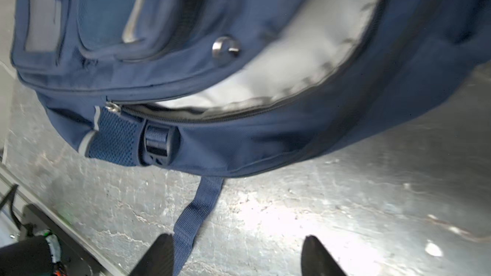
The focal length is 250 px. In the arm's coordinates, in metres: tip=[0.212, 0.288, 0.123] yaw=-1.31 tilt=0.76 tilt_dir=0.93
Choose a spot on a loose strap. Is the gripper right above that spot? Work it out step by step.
Loose strap: pixel (193, 220)
Going straight down, the gripper lands at: (309, 188)
Gap right in the picture ≈ -0.107 m
Gap up in the picture ≈ -0.037 m
Picture right, in the arm's axes = (cos(yaw), sin(yaw)) = (cos(-1.31), sin(-1.31)) = (0.258, -0.966)
Picture up, in the arm's axes = (-sin(yaw), cos(yaw)) = (0.966, 0.258)
Move = gap right × picture right + gap up × picture up = -0.107 × (0.258, -0.966) + (-0.037) × (0.966, 0.258) = (-0.063, 0.094) m
Target = tip + move = (0.212, 0.288) + (-0.063, 0.094) = (0.149, 0.382) m
Length of the move = √((-0.063)² + 0.094²) = 0.113 m
Lined up (within 0.02 m)? 0.113 ≥ 0.02, so no
